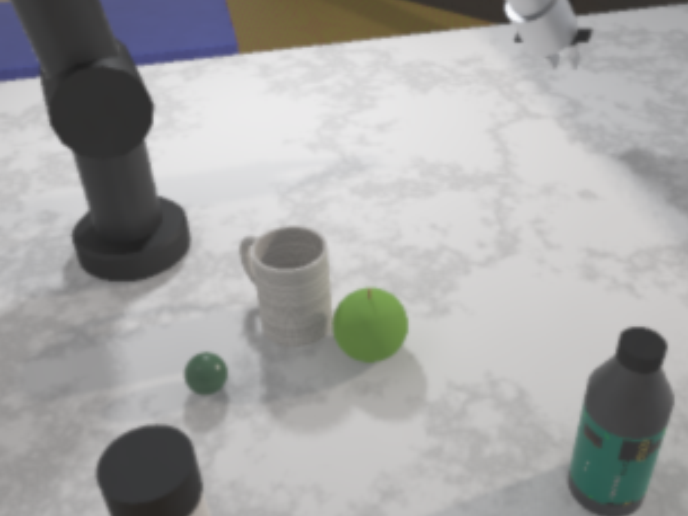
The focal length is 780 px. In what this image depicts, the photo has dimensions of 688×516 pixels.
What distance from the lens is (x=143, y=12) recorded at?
214.1 centimetres

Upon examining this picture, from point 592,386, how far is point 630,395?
29mm

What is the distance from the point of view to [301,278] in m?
0.67

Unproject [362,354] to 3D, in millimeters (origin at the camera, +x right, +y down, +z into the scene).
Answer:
(16, 83, 665)

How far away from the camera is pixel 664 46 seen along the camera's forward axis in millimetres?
1213

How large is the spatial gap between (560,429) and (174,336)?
1.164 ft

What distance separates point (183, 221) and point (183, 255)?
1.39 inches

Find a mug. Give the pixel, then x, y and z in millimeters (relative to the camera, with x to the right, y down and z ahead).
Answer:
(294, 291), at (-42, 29, 675)

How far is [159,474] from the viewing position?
0.24 m

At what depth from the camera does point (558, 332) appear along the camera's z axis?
713mm

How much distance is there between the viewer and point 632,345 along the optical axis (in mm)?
487

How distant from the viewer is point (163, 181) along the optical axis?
95.1cm

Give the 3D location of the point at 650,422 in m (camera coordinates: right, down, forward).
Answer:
(0.198, 0.106, 0.495)

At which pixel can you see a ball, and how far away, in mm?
[206,372], 650 mm

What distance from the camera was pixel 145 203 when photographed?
0.78 m
